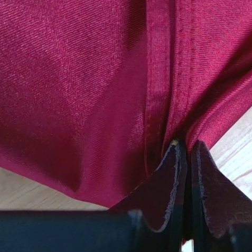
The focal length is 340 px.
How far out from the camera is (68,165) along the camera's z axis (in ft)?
0.466

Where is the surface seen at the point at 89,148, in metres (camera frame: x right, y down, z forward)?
(-0.014, 0.009, 0.142)

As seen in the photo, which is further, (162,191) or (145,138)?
(145,138)

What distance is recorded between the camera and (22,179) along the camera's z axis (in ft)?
0.466

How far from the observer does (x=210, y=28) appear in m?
0.135

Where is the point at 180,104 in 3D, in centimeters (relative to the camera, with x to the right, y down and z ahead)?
(2.3, -0.9, 13.9)

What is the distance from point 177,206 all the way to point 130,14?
0.269 ft

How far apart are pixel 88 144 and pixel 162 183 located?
52mm

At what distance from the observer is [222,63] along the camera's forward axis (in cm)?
14.1

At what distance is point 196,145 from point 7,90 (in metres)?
0.072

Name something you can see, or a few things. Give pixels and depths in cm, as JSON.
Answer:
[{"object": "napkin", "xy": [46, 48], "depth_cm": 12.9}]

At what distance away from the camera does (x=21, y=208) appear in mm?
149

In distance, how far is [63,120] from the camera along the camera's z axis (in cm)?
13.9

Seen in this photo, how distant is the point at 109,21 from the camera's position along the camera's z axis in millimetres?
133

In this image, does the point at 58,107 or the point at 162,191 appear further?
the point at 58,107

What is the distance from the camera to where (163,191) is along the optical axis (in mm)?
91

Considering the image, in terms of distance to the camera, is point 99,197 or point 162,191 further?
point 99,197
